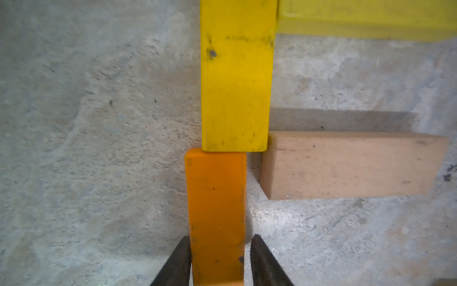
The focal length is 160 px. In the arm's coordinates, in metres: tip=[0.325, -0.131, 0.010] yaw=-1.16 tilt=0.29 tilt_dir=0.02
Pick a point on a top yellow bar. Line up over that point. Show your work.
Top yellow bar: pixel (237, 23)
Going straight down, the gripper lands at: (222, 240)
Gap right in the image ≈ 0.004 m
Gap up in the image ≈ 0.099 m
Image right, in the arm's axes = (cos(yaw), sin(yaw)) = (cos(-1.16), sin(-1.16)) = (0.399, -0.917)
Image up, in the arm's axes = (-sin(yaw), cos(yaw)) = (0.917, 0.399)
Move = gap right · image right + gap up · image up = 0.004 · (0.399, -0.917) + 0.099 · (0.917, 0.399) = (0.092, 0.036) m
Target = tip + move = (0.325, -0.131) + (0.092, 0.036) = (0.417, -0.095) m
Distance to move = √(0.092² + 0.036²) = 0.099 m
Lined up to begin with (within 0.02 m)? 0.099 ≥ 0.02, so no
